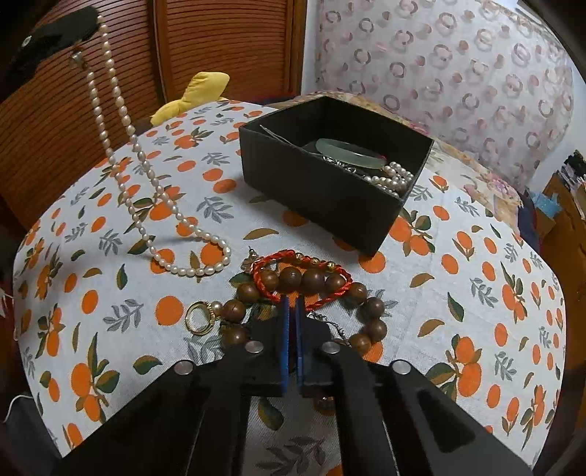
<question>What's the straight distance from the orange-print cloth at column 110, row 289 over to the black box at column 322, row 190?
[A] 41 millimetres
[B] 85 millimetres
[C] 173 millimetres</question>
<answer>[C] 173 millimetres</answer>
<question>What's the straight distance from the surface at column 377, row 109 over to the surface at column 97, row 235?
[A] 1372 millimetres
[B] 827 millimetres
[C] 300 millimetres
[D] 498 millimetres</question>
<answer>[A] 1372 millimetres</answer>
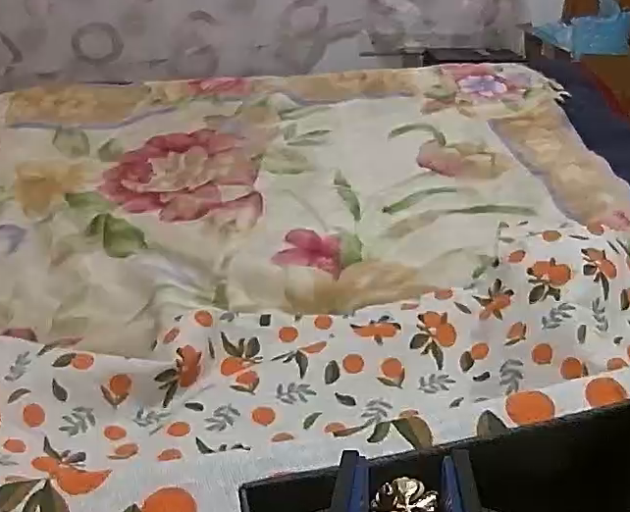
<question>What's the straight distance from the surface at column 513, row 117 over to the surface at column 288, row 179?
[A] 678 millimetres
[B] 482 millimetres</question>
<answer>[B] 482 millimetres</answer>
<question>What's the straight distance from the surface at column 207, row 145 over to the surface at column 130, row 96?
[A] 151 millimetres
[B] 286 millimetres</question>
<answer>[B] 286 millimetres</answer>
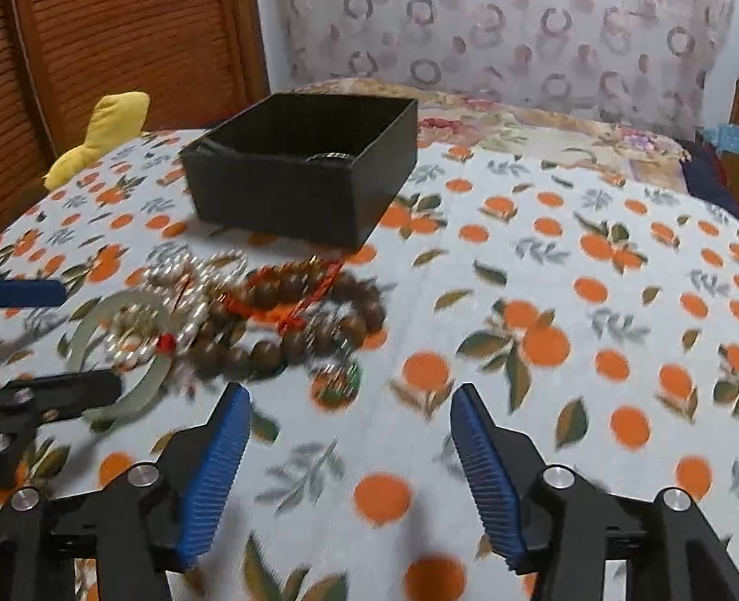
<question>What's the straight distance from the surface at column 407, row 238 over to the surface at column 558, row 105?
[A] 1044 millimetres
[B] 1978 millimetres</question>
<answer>[B] 1978 millimetres</answer>
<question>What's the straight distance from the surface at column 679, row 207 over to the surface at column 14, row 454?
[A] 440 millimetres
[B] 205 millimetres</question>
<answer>[A] 440 millimetres</answer>
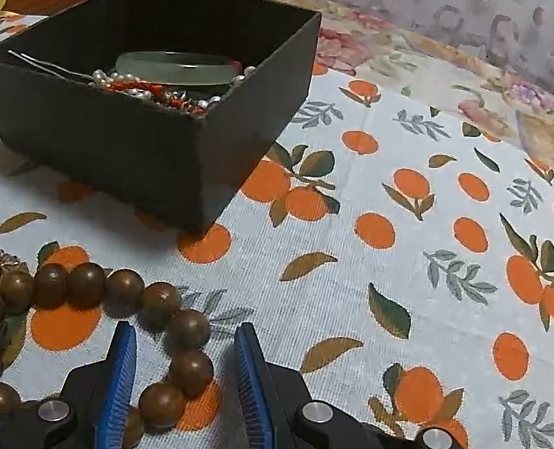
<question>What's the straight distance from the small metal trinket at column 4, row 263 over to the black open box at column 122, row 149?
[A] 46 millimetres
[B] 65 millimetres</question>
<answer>[B] 65 millimetres</answer>
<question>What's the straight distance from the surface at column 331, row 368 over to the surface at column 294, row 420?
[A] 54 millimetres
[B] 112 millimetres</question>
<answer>[A] 54 millimetres</answer>
